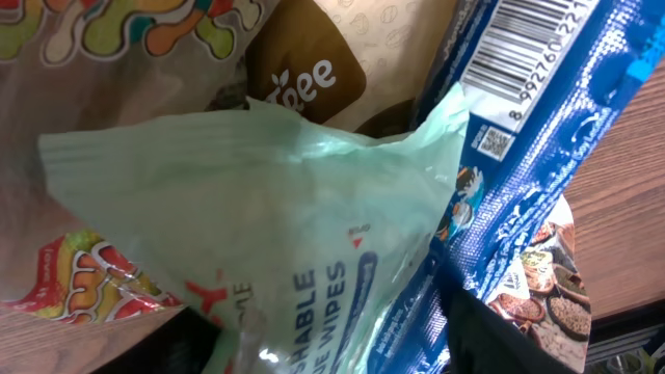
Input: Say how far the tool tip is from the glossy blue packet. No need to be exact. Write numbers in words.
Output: Eighty millimetres.
